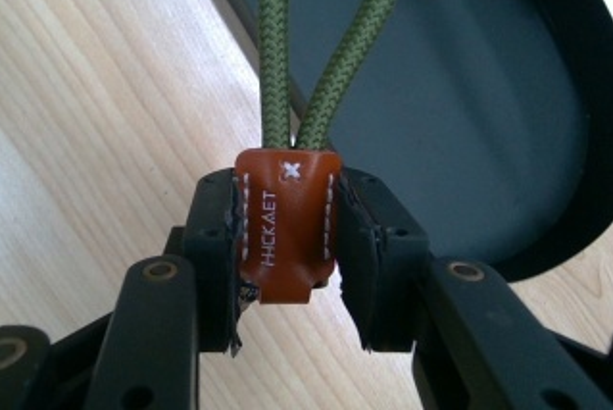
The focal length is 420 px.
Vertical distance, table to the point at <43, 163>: 0.0 centimeters.
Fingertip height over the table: 10.7 centimeters.
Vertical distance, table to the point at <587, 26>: 2.0 centimeters.
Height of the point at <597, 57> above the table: 1.9 centimeters.
